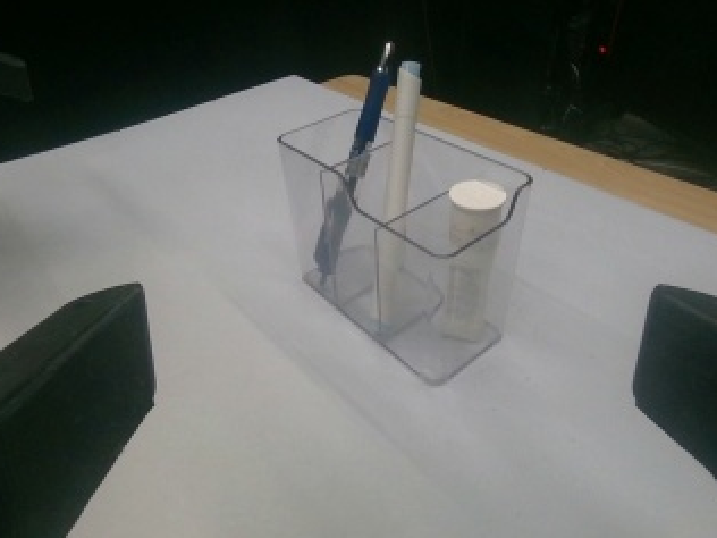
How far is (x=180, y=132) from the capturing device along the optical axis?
0.550 m

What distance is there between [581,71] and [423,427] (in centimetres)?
195.2

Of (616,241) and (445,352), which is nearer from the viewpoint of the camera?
(445,352)

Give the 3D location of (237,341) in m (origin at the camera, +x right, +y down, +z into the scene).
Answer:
(-0.073, 0.044, 0.293)

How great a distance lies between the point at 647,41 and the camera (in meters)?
1.721

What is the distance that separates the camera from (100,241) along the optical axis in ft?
1.265

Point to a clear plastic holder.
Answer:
(407, 255)

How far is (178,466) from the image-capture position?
23.0 cm

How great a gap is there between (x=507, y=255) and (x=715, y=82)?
174.8 centimetres

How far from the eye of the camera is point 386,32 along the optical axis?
4.579 ft

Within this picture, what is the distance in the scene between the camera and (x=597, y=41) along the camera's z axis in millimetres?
1877

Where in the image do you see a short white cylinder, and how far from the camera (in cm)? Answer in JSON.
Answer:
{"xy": [470, 255], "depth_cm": 21.5}

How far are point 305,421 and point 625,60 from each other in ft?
6.693

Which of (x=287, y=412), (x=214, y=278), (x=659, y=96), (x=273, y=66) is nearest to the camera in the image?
(x=287, y=412)

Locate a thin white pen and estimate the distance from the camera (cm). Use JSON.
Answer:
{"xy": [395, 189], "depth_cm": 27.1}

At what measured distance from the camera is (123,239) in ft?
1.267

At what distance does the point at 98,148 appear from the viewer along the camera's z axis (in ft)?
1.730

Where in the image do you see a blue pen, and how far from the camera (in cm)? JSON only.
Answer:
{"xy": [352, 175], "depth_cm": 26.2}

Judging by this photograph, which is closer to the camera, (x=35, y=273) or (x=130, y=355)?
(x=130, y=355)

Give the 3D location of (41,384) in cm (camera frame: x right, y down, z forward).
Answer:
(-3.9, 1.4, 5.9)

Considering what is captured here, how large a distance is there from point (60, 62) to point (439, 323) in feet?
2.664
